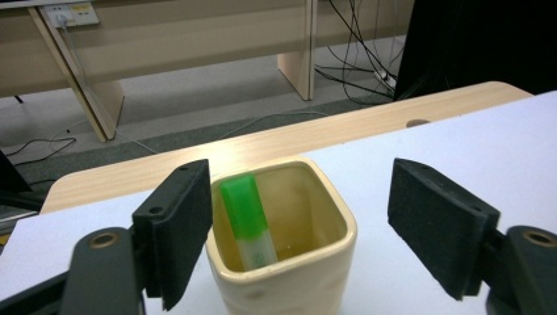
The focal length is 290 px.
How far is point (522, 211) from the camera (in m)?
0.314
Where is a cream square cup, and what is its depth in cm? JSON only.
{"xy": [289, 278], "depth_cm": 15.0}
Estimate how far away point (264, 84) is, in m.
2.054
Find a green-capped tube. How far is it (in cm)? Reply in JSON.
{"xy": [247, 217], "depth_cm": 18.2}
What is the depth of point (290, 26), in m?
1.549
